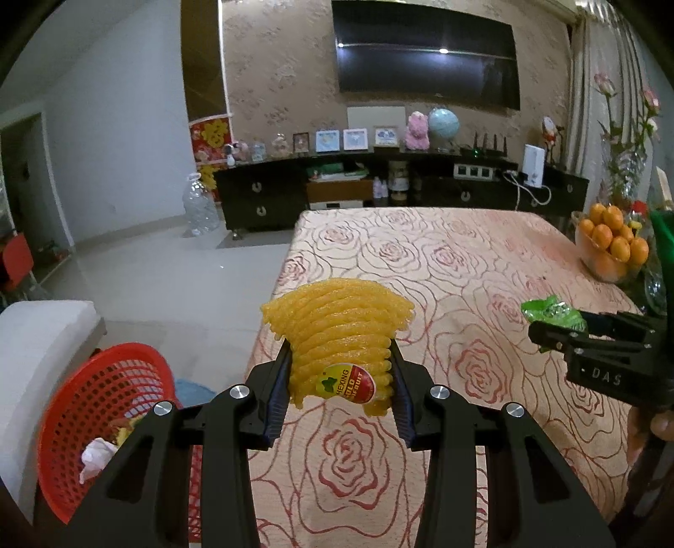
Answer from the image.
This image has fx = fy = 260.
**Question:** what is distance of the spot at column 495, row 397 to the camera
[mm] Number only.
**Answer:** 197

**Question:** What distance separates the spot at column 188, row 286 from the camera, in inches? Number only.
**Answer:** 44.3

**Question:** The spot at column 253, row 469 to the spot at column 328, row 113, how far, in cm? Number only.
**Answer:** 176.3

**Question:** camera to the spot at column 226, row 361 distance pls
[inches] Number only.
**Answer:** 29.7

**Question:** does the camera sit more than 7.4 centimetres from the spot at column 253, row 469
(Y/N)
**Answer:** Y

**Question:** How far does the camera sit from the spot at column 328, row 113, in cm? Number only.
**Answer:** 142.7

